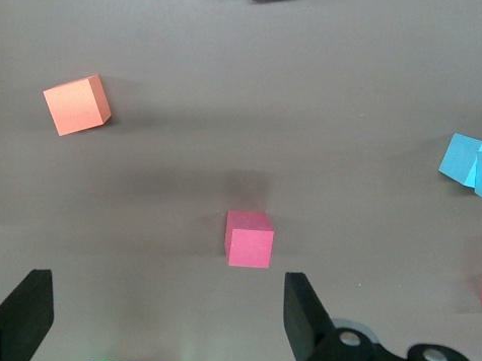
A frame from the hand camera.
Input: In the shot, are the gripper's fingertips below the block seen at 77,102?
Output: Yes.
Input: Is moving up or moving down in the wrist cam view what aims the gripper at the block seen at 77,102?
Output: Go up.
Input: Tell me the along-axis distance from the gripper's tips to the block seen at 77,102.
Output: 13.1 inches along the approach axis.
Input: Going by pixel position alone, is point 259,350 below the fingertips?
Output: Yes.
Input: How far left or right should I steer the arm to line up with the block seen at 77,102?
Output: Maybe 5.4 inches to the left.
